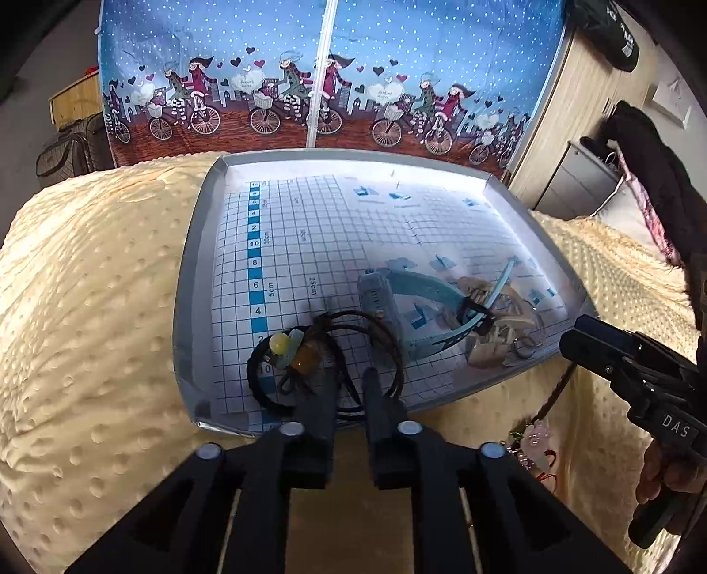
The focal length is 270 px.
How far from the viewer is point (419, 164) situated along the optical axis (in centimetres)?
28.6

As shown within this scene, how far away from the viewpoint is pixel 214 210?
195 mm

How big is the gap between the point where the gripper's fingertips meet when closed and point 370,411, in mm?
44

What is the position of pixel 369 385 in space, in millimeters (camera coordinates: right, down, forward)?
(8, 30, 103)

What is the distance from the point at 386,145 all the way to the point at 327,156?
2.007 feet

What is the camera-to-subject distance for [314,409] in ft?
0.30

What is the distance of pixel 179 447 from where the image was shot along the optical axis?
103 mm

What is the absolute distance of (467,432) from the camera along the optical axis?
0.14 metres

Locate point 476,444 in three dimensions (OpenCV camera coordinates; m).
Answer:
(0.080, 0.086, 0.141)

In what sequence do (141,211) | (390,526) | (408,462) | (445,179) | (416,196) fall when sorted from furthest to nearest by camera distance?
1. (445,179)
2. (416,196)
3. (141,211)
4. (390,526)
5. (408,462)

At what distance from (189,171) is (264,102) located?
0.56m

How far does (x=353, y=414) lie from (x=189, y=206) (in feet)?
0.71

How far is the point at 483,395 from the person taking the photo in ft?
0.53

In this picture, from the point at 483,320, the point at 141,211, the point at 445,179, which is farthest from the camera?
the point at 445,179

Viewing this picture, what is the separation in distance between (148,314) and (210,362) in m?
0.05

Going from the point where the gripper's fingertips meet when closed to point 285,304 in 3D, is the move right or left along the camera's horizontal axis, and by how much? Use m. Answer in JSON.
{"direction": "left", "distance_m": 0.040}

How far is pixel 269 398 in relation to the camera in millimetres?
134

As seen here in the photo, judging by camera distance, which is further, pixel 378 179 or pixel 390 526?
pixel 378 179

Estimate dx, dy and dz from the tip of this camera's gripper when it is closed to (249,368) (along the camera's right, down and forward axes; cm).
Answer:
(-5.5, -0.1, 1.1)

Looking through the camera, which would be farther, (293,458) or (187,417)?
(187,417)

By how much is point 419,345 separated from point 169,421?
0.443 ft

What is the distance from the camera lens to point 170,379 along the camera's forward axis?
121 mm

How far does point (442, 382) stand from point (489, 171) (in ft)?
3.37

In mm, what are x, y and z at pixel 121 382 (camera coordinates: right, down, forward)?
(-126, 41, 107)

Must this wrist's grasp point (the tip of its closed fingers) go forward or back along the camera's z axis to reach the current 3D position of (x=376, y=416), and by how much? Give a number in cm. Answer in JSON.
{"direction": "back", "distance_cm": 4.5}

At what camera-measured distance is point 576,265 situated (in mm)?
280

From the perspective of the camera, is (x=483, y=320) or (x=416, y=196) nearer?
(x=483, y=320)
